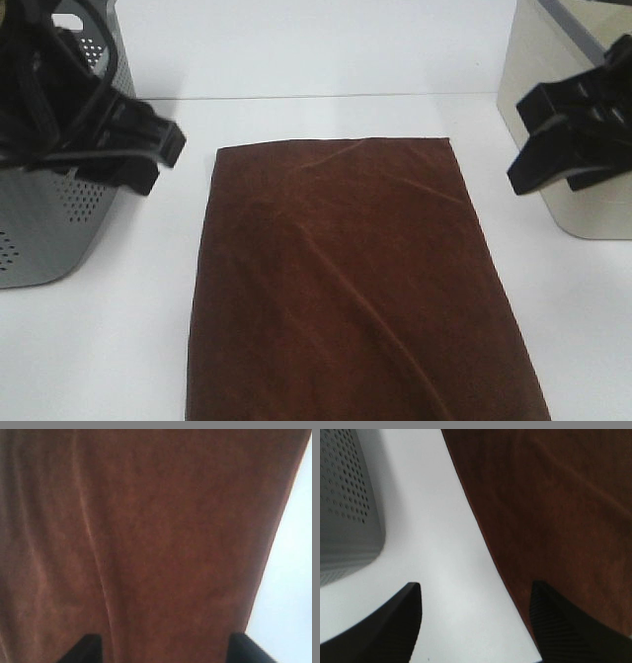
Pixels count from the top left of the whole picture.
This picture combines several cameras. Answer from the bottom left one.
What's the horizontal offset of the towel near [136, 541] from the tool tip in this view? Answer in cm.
2.2 cm to the left.
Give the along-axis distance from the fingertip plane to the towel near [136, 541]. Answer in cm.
~21.3 cm.
